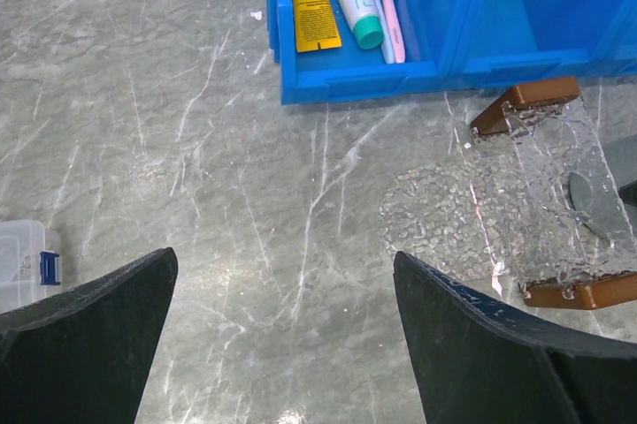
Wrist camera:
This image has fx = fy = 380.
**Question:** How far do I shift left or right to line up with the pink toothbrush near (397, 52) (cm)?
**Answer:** right: 10.4

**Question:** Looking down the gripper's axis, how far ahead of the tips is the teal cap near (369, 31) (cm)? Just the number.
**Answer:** 29.5

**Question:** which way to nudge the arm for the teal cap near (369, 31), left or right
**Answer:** right

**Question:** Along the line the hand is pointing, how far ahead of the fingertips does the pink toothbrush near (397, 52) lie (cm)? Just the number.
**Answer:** 29.4

